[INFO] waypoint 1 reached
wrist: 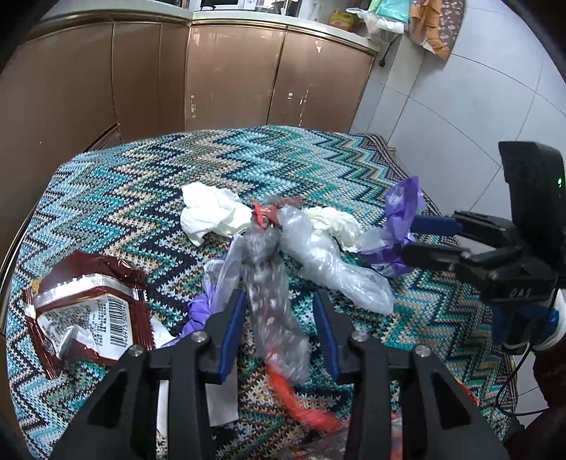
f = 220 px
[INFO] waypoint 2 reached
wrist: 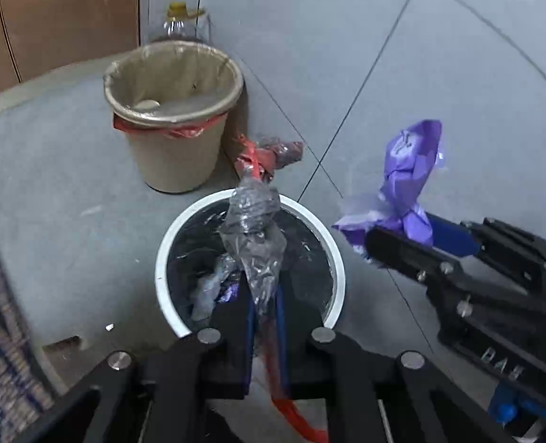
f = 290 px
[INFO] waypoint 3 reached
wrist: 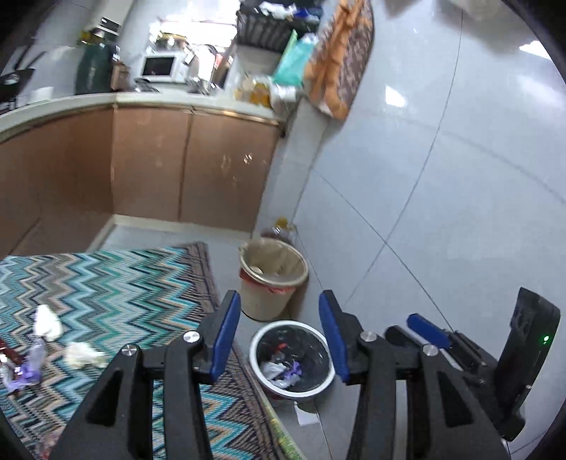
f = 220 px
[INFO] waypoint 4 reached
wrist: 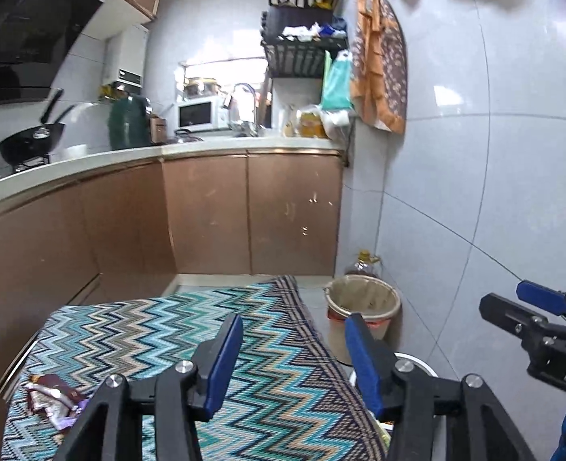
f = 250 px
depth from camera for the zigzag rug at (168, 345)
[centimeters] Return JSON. {"estimate_cm": 35.6}
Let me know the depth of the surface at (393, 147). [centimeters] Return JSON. {"estimate_cm": 87.4}
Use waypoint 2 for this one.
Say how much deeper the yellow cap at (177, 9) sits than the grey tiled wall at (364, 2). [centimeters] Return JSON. {"estimate_cm": 28.0}
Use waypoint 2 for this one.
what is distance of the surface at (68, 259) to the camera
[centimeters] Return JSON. {"estimate_cm": 53.2}
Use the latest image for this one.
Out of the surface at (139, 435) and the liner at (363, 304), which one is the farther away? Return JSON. {"estimate": "liner at (363, 304)"}
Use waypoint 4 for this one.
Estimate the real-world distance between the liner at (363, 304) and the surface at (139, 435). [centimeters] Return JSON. {"estimate_cm": 100.7}
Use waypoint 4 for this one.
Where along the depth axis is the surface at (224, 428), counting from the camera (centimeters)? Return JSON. {"estimate_cm": 22.5}
